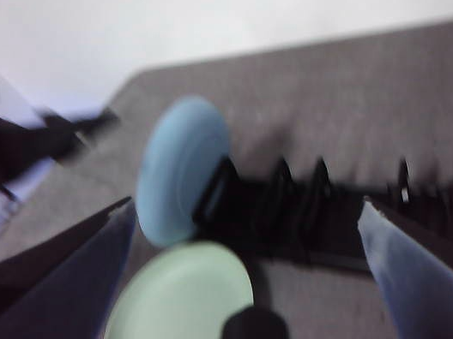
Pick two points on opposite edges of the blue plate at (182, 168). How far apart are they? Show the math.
Physical size ≈ 18.4 cm
Opposite edges: (149, 240), (207, 101)
Apparent size = √((207 - 149)² + (240 - 101)²) = 151 px
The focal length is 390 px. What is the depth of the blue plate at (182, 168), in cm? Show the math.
Distance from the camera = focal length · physical size / apparent size = 390 · 18.4 / 151 = 47.5 cm
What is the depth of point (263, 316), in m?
0.12
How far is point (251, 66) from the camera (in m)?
0.85
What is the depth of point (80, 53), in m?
1.11
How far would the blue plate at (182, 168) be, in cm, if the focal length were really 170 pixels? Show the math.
Distance from the camera = focal length · physical size / apparent size = 170 · 18.4 / 151 = 20.7 cm
